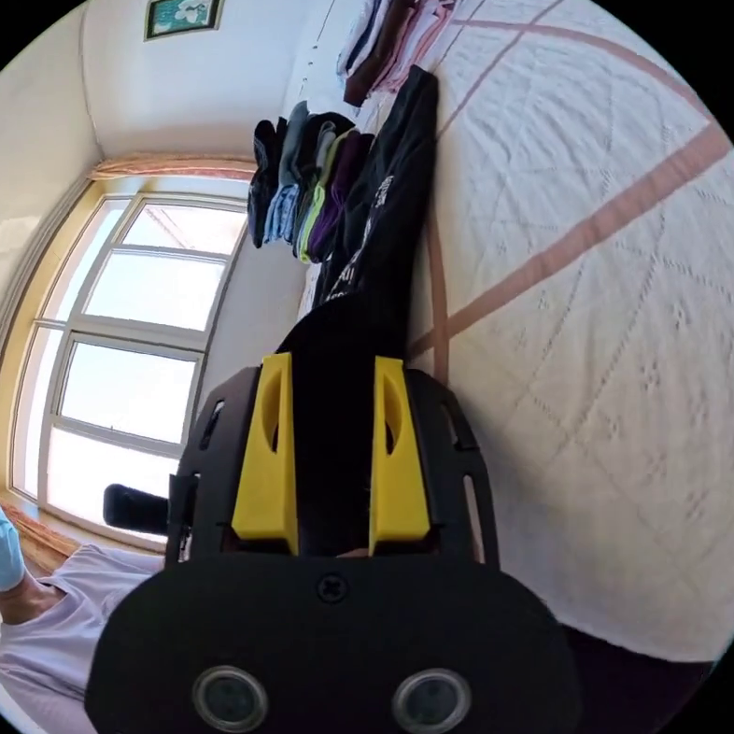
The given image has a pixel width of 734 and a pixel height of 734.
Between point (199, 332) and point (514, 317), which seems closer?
point (514, 317)

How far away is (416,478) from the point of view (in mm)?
70

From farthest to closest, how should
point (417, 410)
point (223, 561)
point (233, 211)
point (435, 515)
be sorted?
point (233, 211)
point (417, 410)
point (435, 515)
point (223, 561)

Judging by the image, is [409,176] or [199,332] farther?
[199,332]

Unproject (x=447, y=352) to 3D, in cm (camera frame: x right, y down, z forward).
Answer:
(4.3, -0.8, 13.8)

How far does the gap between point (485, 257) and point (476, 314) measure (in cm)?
3.0

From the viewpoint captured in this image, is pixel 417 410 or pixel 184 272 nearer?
pixel 417 410

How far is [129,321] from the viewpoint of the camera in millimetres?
1269

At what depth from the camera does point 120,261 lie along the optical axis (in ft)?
4.51

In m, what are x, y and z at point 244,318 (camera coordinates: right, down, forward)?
(-0.703, -0.290, 1.396)

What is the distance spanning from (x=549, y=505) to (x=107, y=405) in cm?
197.3

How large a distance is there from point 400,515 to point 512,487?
0.06 m

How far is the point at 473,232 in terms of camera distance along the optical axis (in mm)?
128

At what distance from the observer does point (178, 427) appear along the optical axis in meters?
1.24

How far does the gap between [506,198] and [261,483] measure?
15.7cm

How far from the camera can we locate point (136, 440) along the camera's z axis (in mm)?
1116

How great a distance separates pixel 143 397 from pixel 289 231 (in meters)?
1.37

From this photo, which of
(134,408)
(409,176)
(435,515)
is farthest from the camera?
(134,408)

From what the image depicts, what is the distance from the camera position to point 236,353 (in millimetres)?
1339

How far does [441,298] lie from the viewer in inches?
5.93

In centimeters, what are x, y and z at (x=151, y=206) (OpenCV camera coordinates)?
(-186.7, -152.1, 160.3)

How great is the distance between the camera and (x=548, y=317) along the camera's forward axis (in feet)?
0.28

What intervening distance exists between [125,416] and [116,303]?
2.773 feet
